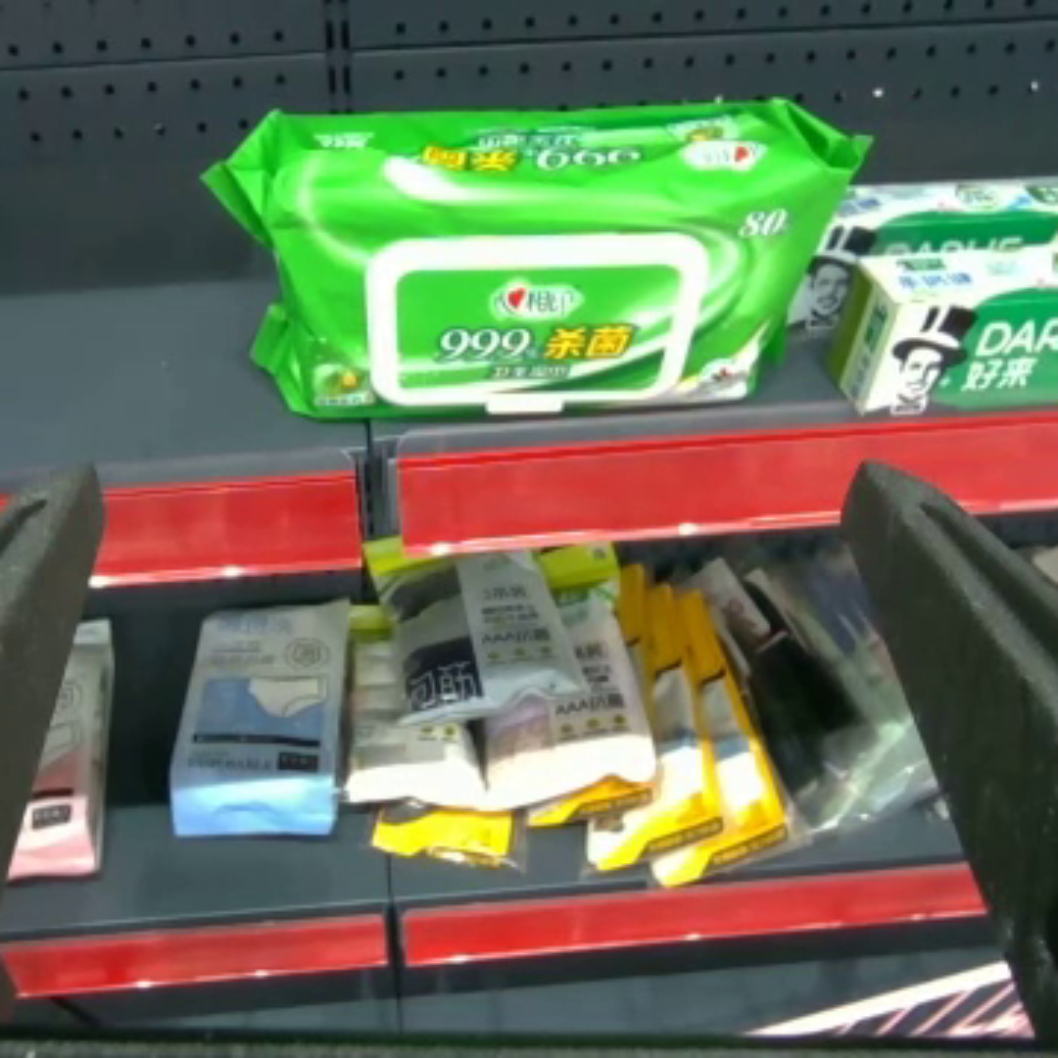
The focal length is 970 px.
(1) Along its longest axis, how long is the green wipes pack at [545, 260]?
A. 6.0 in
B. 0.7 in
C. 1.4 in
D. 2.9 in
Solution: A
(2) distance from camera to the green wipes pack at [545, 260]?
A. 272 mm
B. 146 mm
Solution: A
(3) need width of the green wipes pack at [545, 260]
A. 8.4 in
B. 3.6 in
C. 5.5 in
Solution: B
